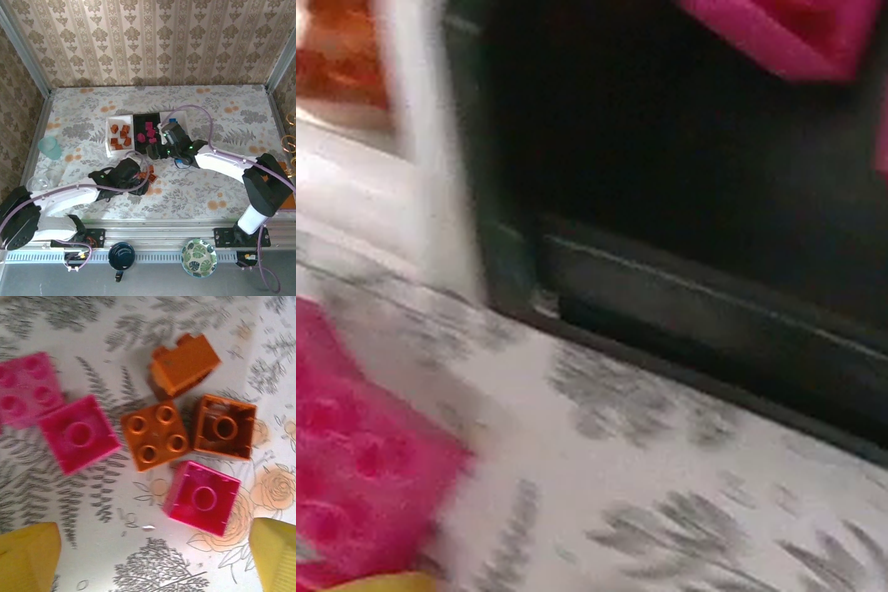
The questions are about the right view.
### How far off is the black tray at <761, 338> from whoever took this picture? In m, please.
about 0.162 m

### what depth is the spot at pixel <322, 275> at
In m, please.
about 0.258 m

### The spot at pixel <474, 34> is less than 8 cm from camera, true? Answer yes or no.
no

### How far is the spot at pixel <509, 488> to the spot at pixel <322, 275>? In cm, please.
about 7.7 cm

